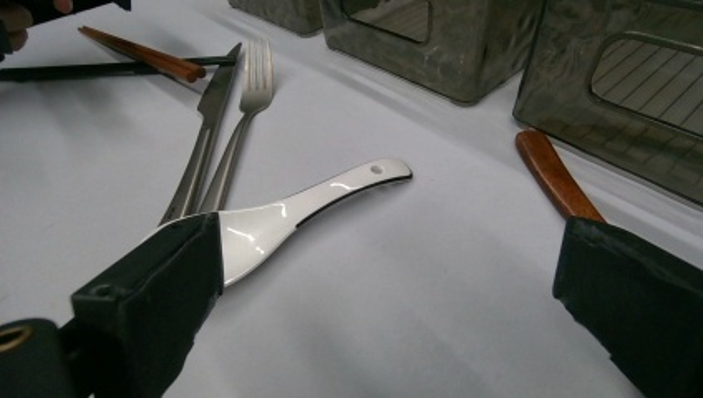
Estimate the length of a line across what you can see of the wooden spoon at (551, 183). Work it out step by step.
Physical size ~ 1.6 cm
Edge pixels: (542, 190), (568, 172)
Apparent size = sqrt((568 - 542)**2 + (190 - 172)**2) = 32 px
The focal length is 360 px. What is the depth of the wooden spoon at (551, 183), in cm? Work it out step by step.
Distance from the camera = focal length * physical size / apparent size = 360 * 1.6 / 32 = 18.0 cm
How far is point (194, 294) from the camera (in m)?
0.07
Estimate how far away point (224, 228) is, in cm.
16.5
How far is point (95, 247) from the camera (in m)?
0.18
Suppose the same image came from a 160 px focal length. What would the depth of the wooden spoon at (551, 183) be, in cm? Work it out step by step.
Distance from the camera = focal length * physical size / apparent size = 160 * 1.6 / 32 = 8.0 cm
